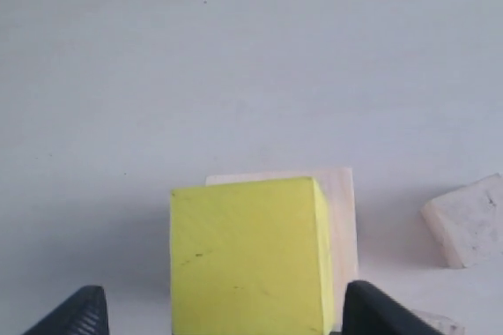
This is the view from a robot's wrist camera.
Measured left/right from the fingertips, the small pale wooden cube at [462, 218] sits 5 inches to the right.
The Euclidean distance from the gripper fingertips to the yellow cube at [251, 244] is 2 inches.
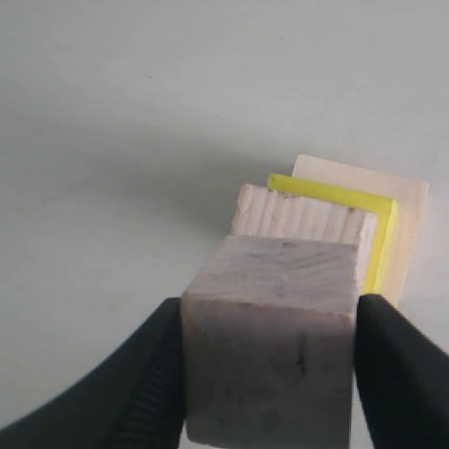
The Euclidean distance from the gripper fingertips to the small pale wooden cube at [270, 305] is 1 inch.
